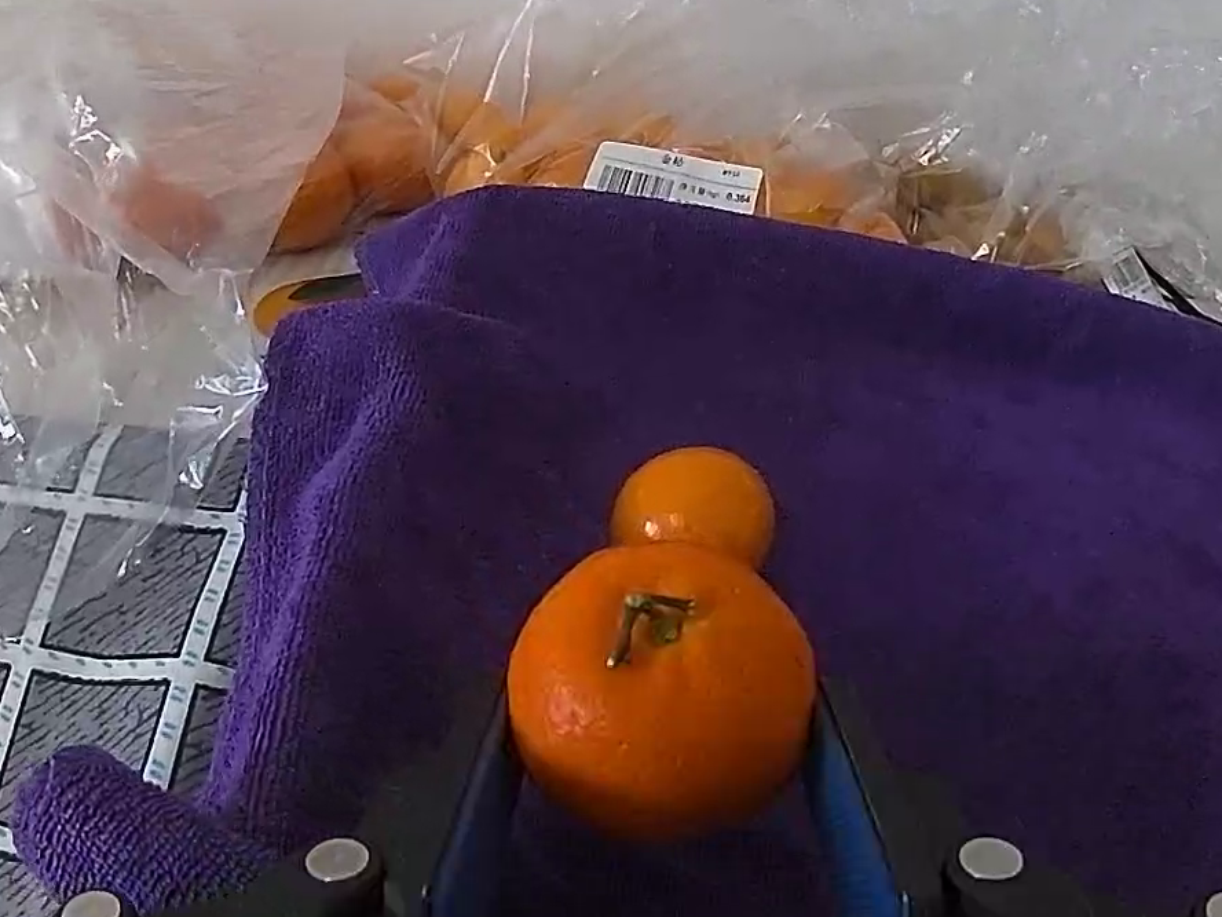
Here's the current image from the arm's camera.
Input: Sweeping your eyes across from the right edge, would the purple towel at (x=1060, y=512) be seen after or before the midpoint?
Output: Before
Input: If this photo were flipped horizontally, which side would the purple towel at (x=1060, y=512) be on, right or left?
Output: Left
